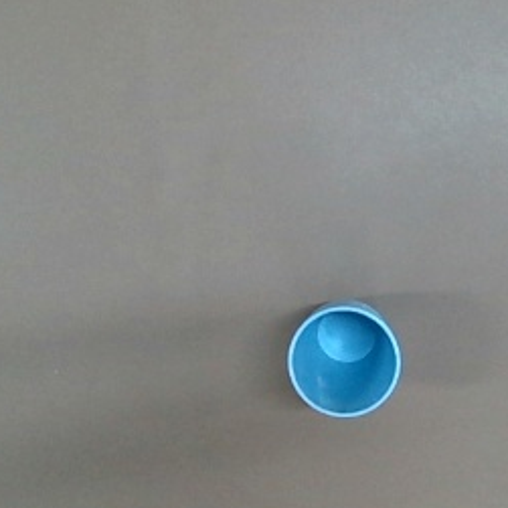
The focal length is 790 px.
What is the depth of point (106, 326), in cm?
65.0
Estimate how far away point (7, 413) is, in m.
0.662
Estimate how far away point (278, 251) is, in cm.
64.0
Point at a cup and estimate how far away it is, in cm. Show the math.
Location: (345, 351)
Opposite edges: (288, 360), (399, 360)
Size in pixels = 399 - 288 = 111 px
Physical size ≈ 8.7 cm
Depth = focal length · physical size / size in pixels = 790 · 8.7 / 111 = 61.9 cm
